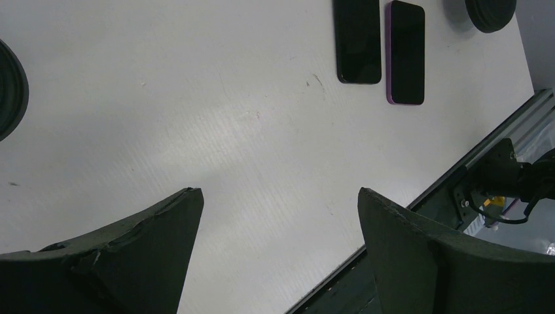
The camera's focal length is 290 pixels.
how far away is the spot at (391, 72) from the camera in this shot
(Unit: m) 0.404 metres
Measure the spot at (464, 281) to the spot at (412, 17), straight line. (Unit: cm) 45.6 centimetres
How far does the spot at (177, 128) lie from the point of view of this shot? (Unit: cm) 29.0 centimetres
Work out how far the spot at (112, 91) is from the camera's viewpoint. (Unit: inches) 10.4 inches
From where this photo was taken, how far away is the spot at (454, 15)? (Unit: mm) 473 millimetres
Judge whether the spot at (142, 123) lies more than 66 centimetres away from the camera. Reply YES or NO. NO
